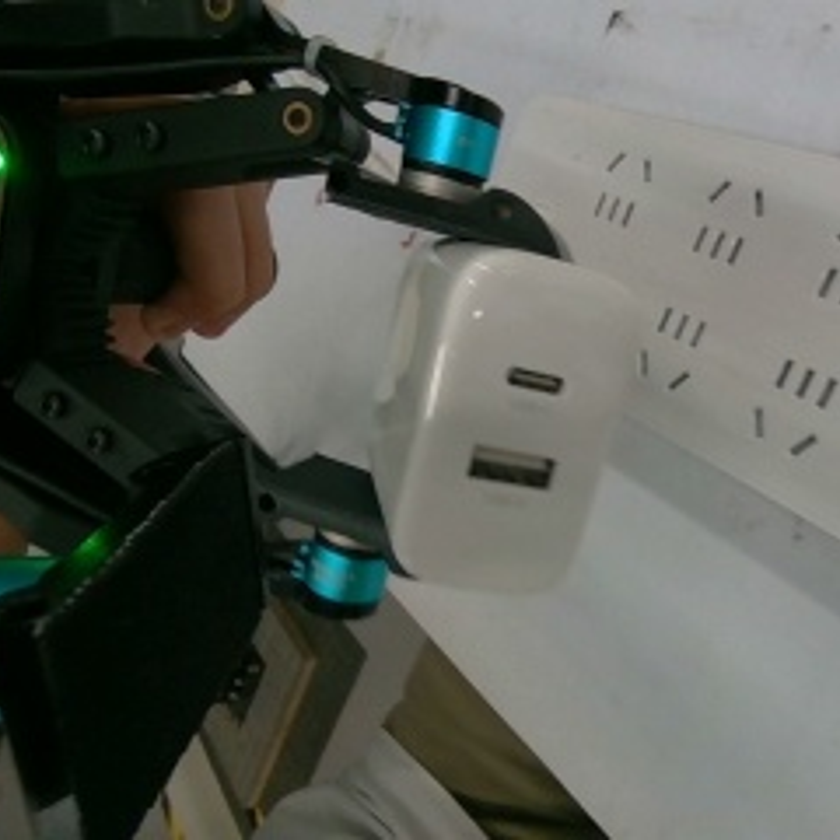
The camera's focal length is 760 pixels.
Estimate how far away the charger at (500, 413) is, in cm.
10.4
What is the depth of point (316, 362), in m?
0.41
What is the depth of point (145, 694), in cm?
7.0
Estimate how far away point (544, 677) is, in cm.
27.7
